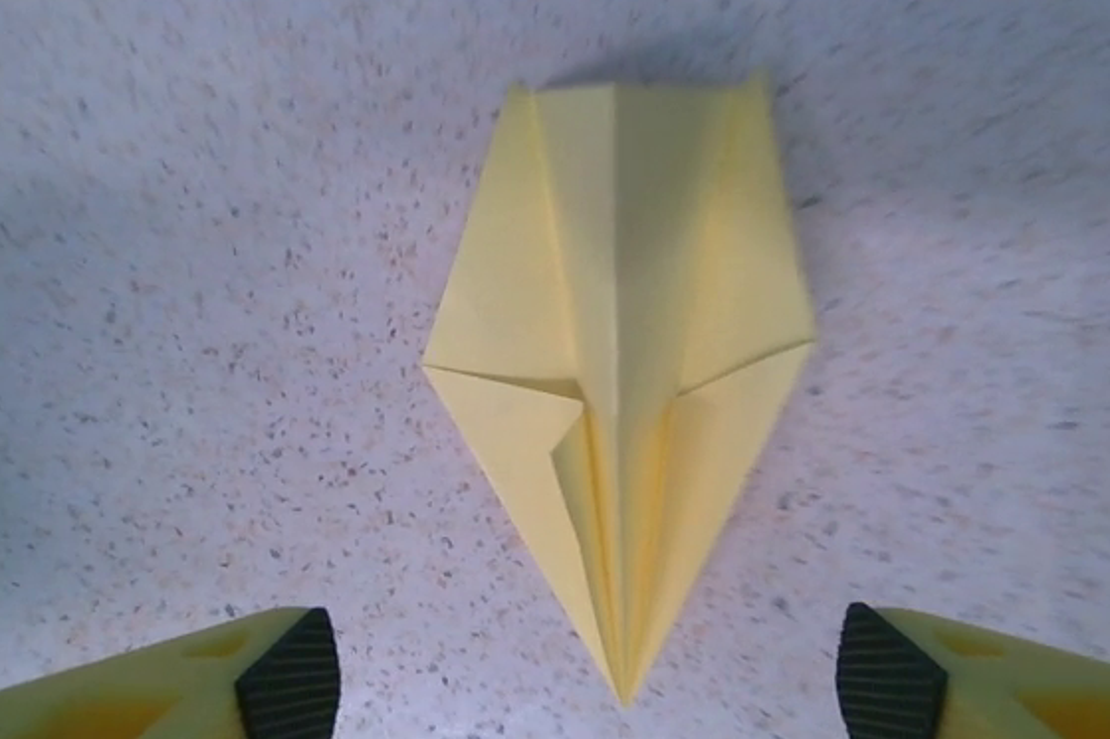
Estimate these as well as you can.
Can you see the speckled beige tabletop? yes
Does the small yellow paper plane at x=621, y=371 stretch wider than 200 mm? no
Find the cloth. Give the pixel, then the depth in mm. No cloth in view, so I can't say.
